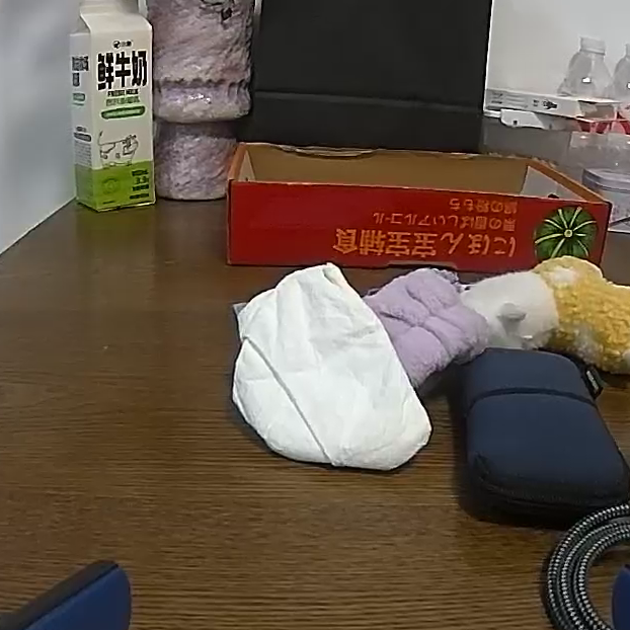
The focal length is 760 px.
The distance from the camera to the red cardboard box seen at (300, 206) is 59 centimeters.
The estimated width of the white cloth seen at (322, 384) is 8 centimeters.
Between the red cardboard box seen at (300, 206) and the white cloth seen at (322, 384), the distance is 27 centimeters.
